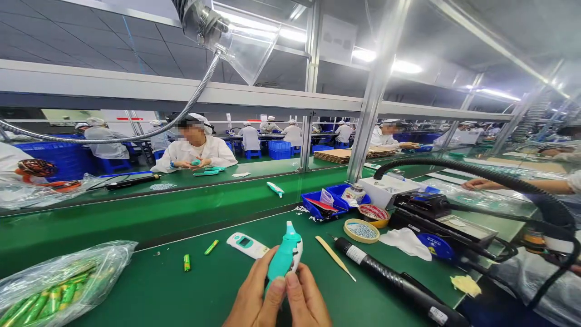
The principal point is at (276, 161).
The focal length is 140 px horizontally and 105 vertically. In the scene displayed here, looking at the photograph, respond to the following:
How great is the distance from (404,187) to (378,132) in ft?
4.943

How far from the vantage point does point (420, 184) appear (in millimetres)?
618

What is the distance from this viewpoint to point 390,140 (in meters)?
1.849

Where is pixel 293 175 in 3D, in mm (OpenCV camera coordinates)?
(102, 110, 839)

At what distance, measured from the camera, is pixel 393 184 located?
1.690 ft

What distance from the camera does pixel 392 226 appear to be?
0.401 meters

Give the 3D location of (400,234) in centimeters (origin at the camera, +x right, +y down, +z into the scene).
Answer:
(31.9, 24.8, 35.9)

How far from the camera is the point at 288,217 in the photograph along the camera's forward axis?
1.500 feet

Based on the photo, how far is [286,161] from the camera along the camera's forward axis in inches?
44.62

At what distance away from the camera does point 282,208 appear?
48.9 centimetres

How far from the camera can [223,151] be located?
1.067m

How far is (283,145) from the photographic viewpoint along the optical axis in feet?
11.147

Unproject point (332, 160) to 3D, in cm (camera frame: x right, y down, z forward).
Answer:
(46.5, -1.9, 115.1)
